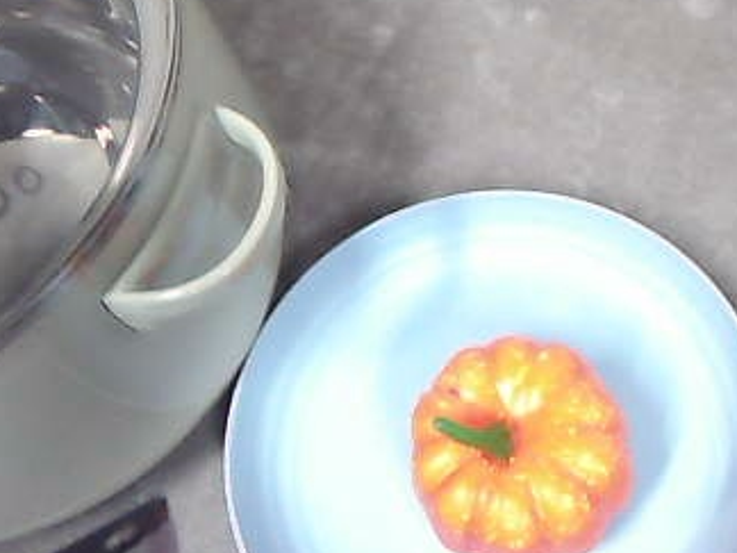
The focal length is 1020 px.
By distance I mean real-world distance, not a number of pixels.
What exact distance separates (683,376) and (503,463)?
95mm

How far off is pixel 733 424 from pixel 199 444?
20.9cm

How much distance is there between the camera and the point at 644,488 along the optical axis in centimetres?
37.0

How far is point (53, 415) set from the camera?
32.9 cm

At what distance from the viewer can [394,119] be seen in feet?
1.521

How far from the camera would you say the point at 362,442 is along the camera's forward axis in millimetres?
400

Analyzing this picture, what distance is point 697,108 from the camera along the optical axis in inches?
17.15

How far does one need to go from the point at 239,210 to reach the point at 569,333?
0.141 metres

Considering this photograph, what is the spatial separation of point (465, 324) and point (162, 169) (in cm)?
14.8

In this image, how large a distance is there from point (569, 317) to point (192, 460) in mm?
161

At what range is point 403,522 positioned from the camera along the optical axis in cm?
38.3

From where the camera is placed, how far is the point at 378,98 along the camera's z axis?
46.9 cm

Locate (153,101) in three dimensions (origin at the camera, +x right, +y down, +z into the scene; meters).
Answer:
(-0.063, -0.051, 0.314)

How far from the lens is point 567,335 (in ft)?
1.318

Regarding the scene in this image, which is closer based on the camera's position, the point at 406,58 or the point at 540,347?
the point at 540,347

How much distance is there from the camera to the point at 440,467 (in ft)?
1.101

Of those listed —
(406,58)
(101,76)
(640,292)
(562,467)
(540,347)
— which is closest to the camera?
(562,467)

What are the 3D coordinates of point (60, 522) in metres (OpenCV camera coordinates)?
(-0.111, 0.090, 0.385)

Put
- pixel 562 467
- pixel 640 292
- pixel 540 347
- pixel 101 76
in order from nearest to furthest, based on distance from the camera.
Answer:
pixel 562 467 → pixel 540 347 → pixel 640 292 → pixel 101 76

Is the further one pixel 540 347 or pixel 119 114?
pixel 119 114

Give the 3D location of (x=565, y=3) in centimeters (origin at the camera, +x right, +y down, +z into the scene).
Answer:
(9.1, -12.6, 47.2)

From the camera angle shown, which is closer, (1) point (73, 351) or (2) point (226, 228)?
(1) point (73, 351)
